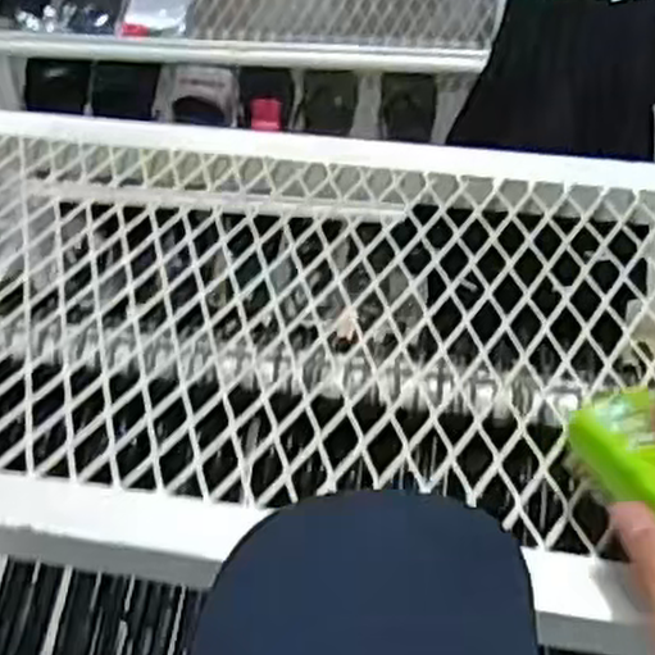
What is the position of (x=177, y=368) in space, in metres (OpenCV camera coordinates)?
(-0.093, 0.025, 0.596)

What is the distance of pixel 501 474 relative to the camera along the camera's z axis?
527 mm

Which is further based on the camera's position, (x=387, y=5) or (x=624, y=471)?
(x=387, y=5)

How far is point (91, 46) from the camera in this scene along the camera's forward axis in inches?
59.53

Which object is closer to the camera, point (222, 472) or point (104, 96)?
point (222, 472)

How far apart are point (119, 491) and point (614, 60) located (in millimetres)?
996

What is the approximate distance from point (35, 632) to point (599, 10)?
102.3 cm

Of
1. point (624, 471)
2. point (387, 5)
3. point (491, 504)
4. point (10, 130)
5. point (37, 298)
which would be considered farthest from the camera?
point (387, 5)

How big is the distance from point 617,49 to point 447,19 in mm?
296

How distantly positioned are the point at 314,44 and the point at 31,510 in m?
1.130

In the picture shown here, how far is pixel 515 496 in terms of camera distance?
0.514 metres

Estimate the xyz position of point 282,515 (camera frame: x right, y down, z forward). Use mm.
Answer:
(-19, 79, 404)

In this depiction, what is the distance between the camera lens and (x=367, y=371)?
58.9 centimetres

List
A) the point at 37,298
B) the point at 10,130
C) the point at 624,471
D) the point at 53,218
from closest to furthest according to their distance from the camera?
the point at 624,471 < the point at 37,298 < the point at 53,218 < the point at 10,130

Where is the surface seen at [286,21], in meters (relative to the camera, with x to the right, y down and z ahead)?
(-0.064, -0.476, 1.500)

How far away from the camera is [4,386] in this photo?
586 mm

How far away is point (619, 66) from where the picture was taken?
129.8cm

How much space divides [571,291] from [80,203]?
365mm

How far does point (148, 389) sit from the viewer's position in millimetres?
582

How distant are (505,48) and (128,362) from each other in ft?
2.777

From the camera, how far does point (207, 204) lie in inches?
28.06

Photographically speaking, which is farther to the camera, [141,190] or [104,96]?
[104,96]

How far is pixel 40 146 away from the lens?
783mm
